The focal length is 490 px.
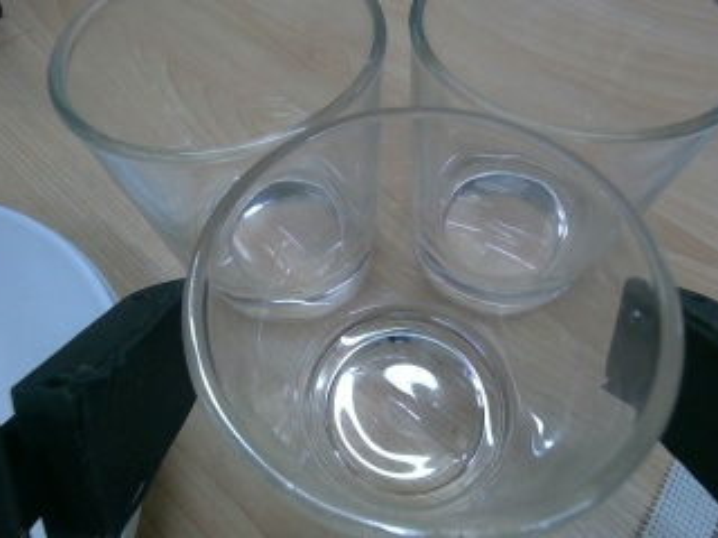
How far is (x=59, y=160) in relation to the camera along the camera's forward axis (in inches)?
8.12

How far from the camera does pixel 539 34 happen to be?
0.776ft

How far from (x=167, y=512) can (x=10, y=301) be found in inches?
3.37

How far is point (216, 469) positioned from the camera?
0.14 metres

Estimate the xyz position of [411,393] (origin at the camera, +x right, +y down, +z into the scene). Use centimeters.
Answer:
(1.6, 3.8, 14.8)

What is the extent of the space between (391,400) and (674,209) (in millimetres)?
129

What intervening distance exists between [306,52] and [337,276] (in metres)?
0.13

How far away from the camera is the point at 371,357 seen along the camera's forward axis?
0.15m

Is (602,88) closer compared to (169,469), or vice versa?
(169,469)

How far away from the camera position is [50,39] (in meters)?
0.25

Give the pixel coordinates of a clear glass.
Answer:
(431, 326)

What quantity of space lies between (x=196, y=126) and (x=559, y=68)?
6.59 inches

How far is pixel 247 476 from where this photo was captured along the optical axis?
0.454ft

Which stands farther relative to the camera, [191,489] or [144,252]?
[144,252]

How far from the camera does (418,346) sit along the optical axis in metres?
0.16

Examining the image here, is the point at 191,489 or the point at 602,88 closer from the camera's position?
the point at 191,489

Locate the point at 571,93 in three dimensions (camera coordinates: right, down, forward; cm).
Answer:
(9.5, -7.9, 21.5)

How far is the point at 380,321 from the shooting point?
6.32 inches
